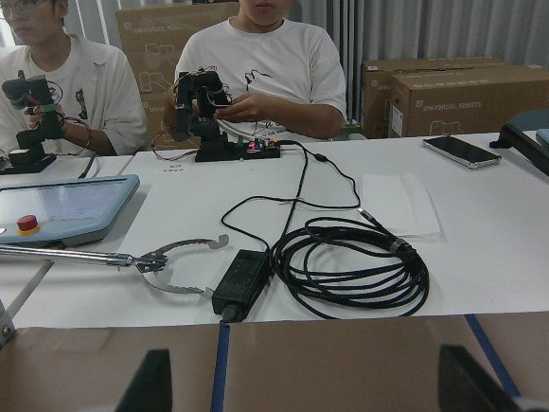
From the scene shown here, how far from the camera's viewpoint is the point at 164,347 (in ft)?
1.373

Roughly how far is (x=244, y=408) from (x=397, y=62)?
3.083 metres

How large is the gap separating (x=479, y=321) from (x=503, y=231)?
320mm

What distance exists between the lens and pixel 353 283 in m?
0.590

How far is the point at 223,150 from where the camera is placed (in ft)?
3.340

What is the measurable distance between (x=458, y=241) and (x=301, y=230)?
23.9 cm

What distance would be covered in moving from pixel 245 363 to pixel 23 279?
0.428m

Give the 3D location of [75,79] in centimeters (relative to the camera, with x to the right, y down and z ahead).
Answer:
(-59.0, -37.6, 128.9)

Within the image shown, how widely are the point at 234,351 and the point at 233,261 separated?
0.692ft

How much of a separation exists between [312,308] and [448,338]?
7.42 inches

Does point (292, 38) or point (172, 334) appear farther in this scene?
point (292, 38)

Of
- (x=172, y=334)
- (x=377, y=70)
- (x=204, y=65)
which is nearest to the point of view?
(x=172, y=334)

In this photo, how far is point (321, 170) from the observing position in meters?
0.929

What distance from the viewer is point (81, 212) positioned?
759mm

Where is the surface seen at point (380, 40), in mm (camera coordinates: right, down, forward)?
(756, -1187, 3141)

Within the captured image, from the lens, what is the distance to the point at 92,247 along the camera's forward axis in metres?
0.714

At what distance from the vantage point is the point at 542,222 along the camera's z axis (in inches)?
27.84

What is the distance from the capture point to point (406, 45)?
3162 millimetres

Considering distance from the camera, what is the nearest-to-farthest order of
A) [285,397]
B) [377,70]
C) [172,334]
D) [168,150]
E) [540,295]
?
[285,397] < [172,334] < [540,295] < [168,150] < [377,70]

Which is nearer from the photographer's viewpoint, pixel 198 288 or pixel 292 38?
pixel 198 288

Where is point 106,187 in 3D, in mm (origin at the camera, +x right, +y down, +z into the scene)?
(-323, -36, 844)

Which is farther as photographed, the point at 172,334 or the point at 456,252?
the point at 456,252

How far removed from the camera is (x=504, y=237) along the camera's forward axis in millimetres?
679
